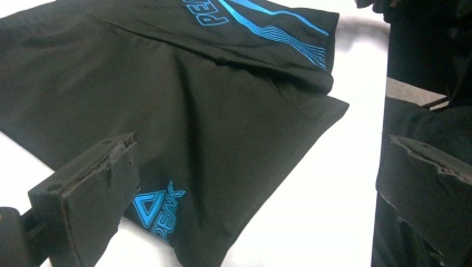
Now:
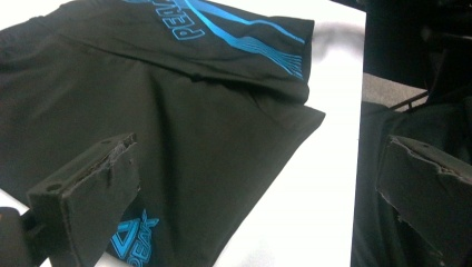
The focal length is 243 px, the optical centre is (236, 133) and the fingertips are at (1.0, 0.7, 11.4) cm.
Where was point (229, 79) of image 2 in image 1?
[254, 65]
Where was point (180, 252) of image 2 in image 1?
[205, 226]
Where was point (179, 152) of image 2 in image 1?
[203, 132]
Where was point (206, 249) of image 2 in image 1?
[229, 225]
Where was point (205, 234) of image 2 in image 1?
[229, 210]
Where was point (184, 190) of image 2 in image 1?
[208, 168]
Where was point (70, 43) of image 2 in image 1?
[98, 23]
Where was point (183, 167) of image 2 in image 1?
[207, 146]
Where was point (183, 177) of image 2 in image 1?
[207, 155]
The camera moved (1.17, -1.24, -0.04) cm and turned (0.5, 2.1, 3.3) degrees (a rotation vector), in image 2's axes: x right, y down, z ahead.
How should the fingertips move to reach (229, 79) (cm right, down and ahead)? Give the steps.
Match in image 1: (254, 65)
Lens distortion: small
With the camera's turn undone = (254, 65) rotated by (-0.5, -2.1, -3.3) degrees = (241, 67)
Parallax in x = 241 - 229 = 12 px
Pixels from centre = 241 - 236 = 5 px
Depth = (focal length · move right - pixels from centre · move ahead) / parallax = (243 · 1.17 - 5 · (-0.04)) / 12 = (284.31 - (-0.2)) / 12 = 284.51 / 12 = 23.7 cm
Right of the camera = (x - centre x) · depth / focal length = (229 - 236) · 23.7 / 243 = -0.7 cm
Down from the camera = (y - centre y) · depth / focal length = (79 - 133) · 23.7 / 243 = -5.3 cm
From the fingertips = (right, down, depth) - fingertips = (-0.7, -5.3, 23.7) - (1.0, 0.7, 11.4) = (-1.7, -6.0, 12.3) cm
Between the fingers? no
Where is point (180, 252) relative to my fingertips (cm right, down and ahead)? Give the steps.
Match in image 1: (205, 226)
Lens distortion: small
With the camera's turn undone = (205, 226) rotated by (-0.5, -2.1, -3.3) degrees = (201, 231)
Parallax in x = 201 - 180 = 21 px
Pixels from centre = 201 - 236 = -35 px
Depth = (focal length · move right - pixels from centre · move ahead) / parallax = (243 · 1.17 - (-35) · (-0.04)) / 21 = (284.31 - 1.4) / 21 = 282.91 / 21 = 13.5 cm
Right of the camera = (x - centre x) · depth / focal length = (180 - 236) · 13.5 / 243 = -3.1 cm
Down from the camera = (y - centre y) · depth / focal length = (252 - 133) · 13.5 / 243 = 6.6 cm
From the fingertips = (right, down, depth) - fingertips = (-3.1, 6.6, 13.5) - (1.0, 0.7, 11.4) = (-4.1, 5.9, 2.1) cm
Between the fingers? no
